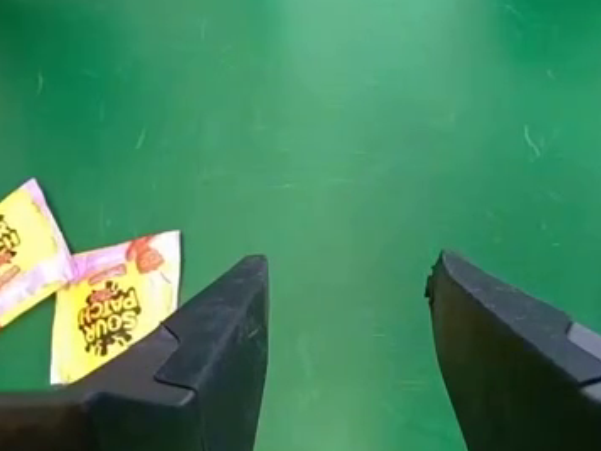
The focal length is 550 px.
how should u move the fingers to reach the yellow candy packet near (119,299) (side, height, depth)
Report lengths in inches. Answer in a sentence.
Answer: Along the gripper's own axes, the yellow candy packet near (119,299) is offset from the fingertips by 4.7 inches to the left, 4.7 inches down and 7.0 inches forward.
